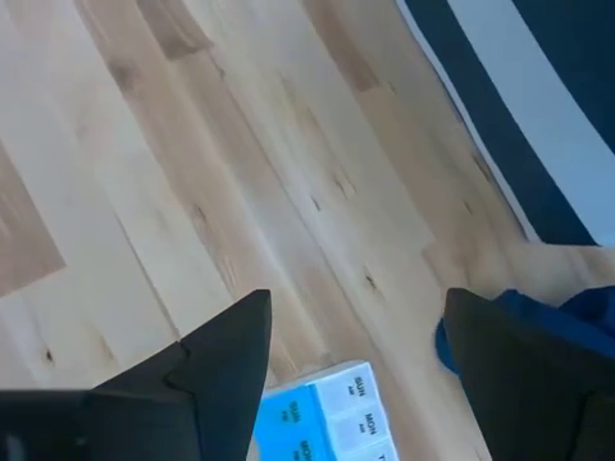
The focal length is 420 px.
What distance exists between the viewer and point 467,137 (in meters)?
0.388

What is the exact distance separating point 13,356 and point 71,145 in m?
0.150

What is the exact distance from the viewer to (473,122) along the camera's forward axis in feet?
1.187

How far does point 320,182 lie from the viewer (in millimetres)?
347

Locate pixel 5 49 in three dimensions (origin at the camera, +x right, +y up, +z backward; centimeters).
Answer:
(-22.2, 13.4, -31.1)

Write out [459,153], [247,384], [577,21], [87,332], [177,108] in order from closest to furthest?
[247,384] → [577,21] → [87,332] → [177,108] → [459,153]

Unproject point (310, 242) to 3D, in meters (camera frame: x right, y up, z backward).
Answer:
(0.003, -0.010, -0.334)

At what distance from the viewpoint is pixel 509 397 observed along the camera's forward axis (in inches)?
2.94

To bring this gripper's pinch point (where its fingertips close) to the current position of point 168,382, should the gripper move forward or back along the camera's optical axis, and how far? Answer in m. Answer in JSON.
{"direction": "back", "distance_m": 0.048}

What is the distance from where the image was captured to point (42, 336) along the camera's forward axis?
0.917 feet

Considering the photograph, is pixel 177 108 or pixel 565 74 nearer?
pixel 565 74

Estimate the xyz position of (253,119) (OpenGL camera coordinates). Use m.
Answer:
(-0.045, 0.091, -0.344)

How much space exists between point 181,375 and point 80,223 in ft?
0.909

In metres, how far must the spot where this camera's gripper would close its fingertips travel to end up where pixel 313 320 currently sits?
0.220

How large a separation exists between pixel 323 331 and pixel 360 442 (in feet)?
0.269

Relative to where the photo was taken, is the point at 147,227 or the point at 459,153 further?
the point at 459,153

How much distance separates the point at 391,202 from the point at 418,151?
0.057 meters

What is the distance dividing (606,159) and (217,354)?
267mm

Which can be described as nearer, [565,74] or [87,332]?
[565,74]

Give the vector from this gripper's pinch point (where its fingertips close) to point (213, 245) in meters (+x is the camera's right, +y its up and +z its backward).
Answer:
(-0.085, 0.008, -0.208)

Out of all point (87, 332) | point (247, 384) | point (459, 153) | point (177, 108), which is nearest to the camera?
point (247, 384)

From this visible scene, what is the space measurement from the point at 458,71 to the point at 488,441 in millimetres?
322

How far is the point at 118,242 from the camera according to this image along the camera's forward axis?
0.989 feet

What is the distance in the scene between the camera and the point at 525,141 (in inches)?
11.98

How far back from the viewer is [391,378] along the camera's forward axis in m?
0.327

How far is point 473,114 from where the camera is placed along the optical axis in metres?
0.355

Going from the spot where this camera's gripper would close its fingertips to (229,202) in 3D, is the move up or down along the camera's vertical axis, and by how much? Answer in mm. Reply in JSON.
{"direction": "up", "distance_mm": 40}
